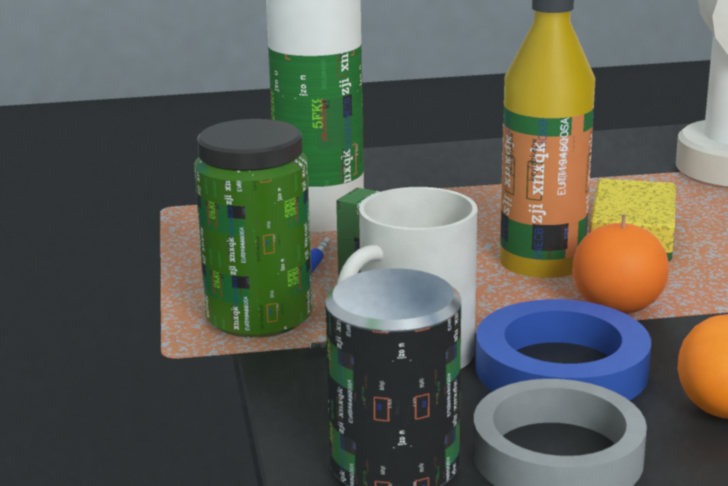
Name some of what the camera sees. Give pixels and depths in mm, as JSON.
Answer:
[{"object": "can", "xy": [393, 378], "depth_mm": 672}]

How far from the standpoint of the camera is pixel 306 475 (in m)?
0.728

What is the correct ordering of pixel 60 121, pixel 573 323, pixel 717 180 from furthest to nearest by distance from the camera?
1. pixel 60 121
2. pixel 717 180
3. pixel 573 323

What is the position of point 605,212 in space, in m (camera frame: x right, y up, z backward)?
(0.192, 0.024, -1.013)

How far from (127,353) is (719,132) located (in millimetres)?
1714

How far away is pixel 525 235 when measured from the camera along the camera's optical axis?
964mm

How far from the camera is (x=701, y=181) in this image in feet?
3.785

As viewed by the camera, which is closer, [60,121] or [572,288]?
[572,288]

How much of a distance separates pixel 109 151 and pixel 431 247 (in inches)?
124.17

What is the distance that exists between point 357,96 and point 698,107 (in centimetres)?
331.0

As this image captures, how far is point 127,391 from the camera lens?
248.1cm

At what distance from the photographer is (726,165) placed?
113.2 centimetres

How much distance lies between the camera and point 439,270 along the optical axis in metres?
0.804

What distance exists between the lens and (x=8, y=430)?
2.352 m

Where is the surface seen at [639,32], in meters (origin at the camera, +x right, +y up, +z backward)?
(0.994, 0.759, -4.606)

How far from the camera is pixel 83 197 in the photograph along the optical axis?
3.477 metres

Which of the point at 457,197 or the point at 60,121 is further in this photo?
the point at 60,121

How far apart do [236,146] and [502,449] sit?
0.902 feet
